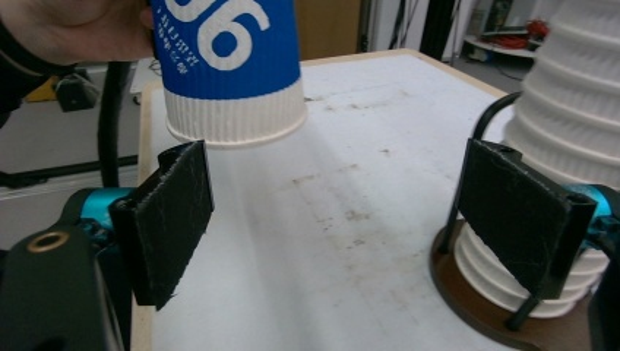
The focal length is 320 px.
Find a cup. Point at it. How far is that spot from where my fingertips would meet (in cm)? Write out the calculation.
Where the fingertips would meet: at (334, 199), depth: about 11.2 cm
Cup: at (227, 47), depth: about 13.1 cm
Forward = object depth - fingertip depth = 13.1 - 11.2 = 1.9 cm
Right of the fingertips: about -4.3 cm
Down from the fingertips: about -6.2 cm
Straight-line distance = sqrt(forward^2 + right^2 + down^2) = sqrt(1.9^2 + (-4.3)^2 + (-6.2)^2) = 7.8 cm
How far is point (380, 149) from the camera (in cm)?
37.6
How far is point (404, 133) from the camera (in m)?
0.404
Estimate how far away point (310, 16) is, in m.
1.760
